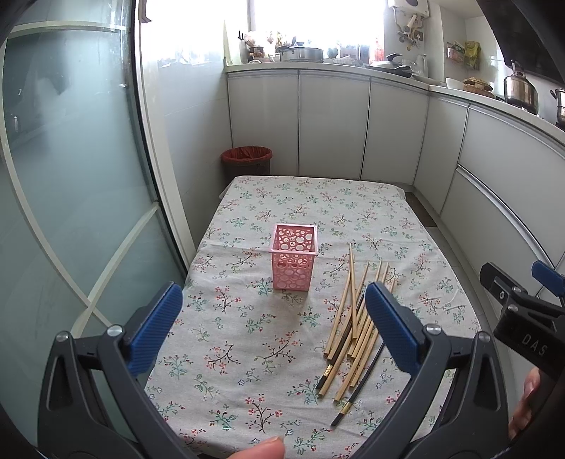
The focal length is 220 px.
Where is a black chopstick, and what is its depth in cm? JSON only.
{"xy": [367, 373], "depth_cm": 24.3}
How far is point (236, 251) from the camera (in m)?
0.474
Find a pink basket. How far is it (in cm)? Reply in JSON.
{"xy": [287, 268], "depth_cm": 35.7}
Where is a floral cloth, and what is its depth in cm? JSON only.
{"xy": [240, 365], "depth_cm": 26.8}
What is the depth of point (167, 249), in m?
0.473
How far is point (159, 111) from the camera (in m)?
0.354
